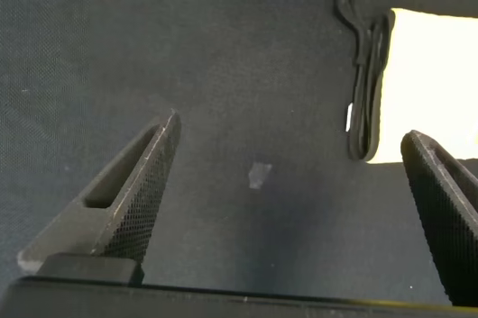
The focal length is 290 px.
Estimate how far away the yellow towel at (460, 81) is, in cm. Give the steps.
True size ≈ 14.7 cm
Opposite edges: (460, 18), (460, 158)
Size in the image = 158 - 18 = 140 px
Distance = focal length * true size / size in the image = 290 * 14.7 / 140 = 30.4 cm
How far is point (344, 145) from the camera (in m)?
0.30
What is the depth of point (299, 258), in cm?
31.2
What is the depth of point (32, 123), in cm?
22.3
